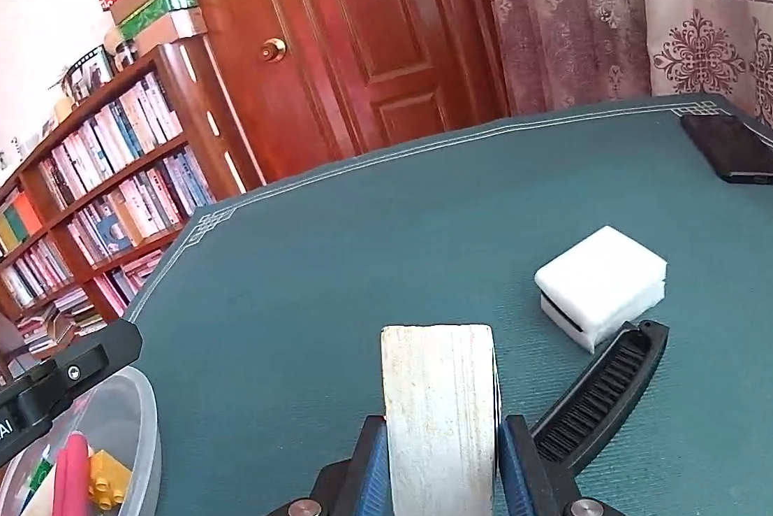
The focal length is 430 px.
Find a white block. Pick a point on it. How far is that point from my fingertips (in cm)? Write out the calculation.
Where the fingertips would meet: at (443, 436), depth ≈ 12.9 cm
White block: at (438, 373), depth ≈ 11.2 cm
Ahead = object depth - fingertip depth = 11.2 - 12.9 = -1.7 cm
Right of the fingertips ≈ -0.2 cm
Down from the fingertips ≈ -2.2 cm
Distance = √(ahead² + right² + down²) = √((-1.7)² + (-0.2)² + (-2.2)²) = 2.8 cm
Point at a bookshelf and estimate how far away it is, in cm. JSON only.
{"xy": [154, 159], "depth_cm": 100.3}
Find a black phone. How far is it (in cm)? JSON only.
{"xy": [732, 149], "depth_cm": 31.2}
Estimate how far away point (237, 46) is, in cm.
93.4
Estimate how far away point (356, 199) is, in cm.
42.4
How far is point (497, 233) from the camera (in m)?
0.311
